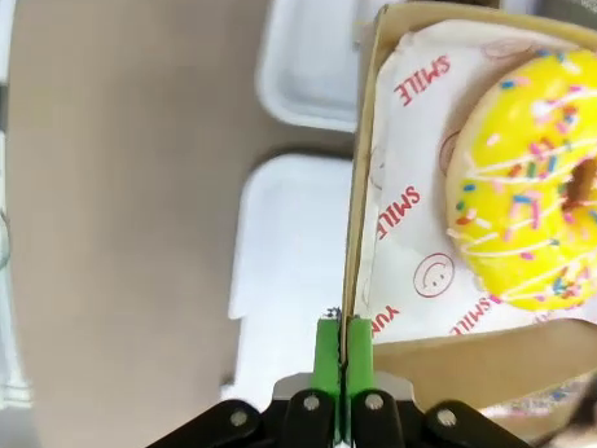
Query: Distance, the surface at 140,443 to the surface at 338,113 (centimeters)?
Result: 50.2
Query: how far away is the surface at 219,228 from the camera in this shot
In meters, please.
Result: 0.486
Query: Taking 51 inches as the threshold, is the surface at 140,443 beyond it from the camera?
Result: No.
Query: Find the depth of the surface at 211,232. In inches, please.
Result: 19.1
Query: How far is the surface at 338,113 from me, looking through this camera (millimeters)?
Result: 440
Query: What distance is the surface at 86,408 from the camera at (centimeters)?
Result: 54.1
